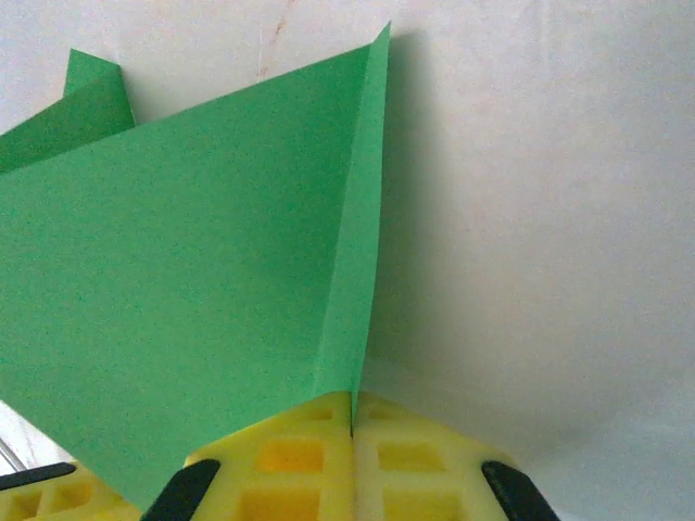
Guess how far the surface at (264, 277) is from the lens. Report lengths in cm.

9.9

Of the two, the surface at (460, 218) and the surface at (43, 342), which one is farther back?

surface at (43, 342)

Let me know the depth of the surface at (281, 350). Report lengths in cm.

10.6

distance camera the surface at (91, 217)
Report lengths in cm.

9.5

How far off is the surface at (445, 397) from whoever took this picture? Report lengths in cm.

8.9

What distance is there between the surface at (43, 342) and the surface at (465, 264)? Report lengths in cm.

10.2

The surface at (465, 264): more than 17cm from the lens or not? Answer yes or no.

no

